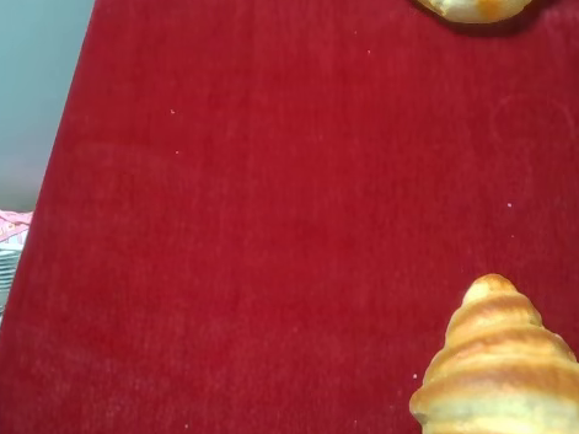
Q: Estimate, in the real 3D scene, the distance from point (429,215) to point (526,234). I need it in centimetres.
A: I get 5.3 cm.
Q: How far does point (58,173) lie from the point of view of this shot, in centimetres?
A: 44.7 cm from the camera.
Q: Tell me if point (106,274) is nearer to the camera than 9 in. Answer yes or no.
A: No.
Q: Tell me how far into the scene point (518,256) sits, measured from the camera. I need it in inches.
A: About 16.1 in.
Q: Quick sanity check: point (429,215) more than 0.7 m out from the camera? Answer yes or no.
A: No.
